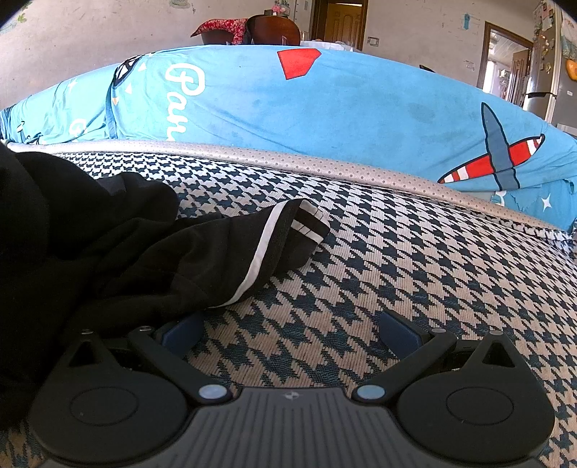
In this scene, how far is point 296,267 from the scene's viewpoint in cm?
17.3

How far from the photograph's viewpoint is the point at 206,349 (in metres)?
0.130

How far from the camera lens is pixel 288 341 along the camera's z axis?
0.136 m

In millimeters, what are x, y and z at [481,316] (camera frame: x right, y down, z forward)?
(130, 46, 146)

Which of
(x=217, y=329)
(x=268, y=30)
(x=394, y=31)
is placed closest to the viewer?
(x=217, y=329)

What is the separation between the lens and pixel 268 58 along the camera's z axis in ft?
0.973

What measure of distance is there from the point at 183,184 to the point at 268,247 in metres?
0.161

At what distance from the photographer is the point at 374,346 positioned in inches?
5.26

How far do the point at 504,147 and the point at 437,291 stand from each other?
268 mm

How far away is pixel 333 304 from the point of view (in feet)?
0.515

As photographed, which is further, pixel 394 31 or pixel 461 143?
pixel 394 31

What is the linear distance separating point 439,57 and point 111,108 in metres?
3.858

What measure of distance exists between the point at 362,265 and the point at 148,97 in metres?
0.413

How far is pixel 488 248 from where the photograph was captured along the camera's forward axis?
0.689 feet

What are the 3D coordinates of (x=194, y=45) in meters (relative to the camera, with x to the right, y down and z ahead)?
(-0.660, -1.410, 1.363)

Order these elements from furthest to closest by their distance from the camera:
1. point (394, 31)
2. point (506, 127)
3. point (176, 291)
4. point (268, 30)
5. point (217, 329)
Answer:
point (394, 31), point (268, 30), point (506, 127), point (217, 329), point (176, 291)

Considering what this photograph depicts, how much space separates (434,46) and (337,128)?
3.777 meters

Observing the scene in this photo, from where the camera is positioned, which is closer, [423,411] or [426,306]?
[423,411]

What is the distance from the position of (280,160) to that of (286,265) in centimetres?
18.7

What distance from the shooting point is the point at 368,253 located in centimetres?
19.5

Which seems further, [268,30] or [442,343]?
[268,30]

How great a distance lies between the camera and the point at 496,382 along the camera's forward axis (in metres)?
0.047

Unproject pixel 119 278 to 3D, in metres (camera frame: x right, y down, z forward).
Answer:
(-0.079, 0.013, 0.105)
